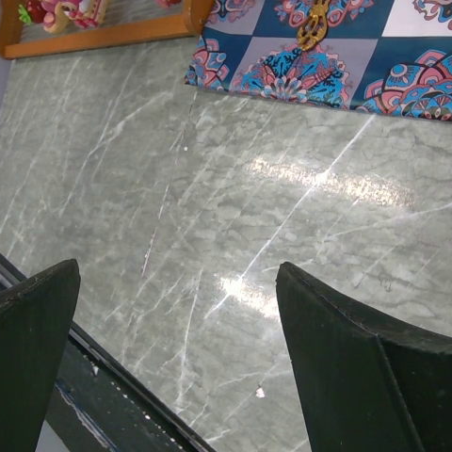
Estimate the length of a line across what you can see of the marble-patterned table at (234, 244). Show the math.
Physical size ≈ 31.0 cm
Opposite edges: (183, 419), (276, 102)
Apparent size = √((276 - 183)² + (419 - 102)²) = 330 px
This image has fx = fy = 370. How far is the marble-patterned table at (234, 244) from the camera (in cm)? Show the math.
Depth = focal length × physical size / apparent size = 370 × 31.0 / 330 = 34.8 cm
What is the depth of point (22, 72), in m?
0.673
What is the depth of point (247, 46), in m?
0.347
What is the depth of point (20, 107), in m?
0.662
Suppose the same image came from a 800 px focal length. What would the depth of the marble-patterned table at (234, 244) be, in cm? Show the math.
Depth = focal length × physical size / apparent size = 800 × 31.0 / 330 = 75.2 cm
